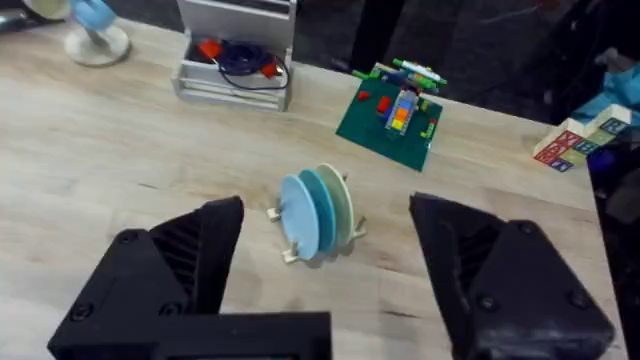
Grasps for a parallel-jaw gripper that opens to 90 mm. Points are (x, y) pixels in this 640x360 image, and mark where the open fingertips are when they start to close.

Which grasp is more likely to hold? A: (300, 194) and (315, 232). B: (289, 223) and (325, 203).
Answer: B

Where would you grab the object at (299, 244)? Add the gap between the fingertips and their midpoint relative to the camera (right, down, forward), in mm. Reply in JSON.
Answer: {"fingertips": [[276, 190], [309, 178]], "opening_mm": 48, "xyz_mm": [-41, 12, 477]}

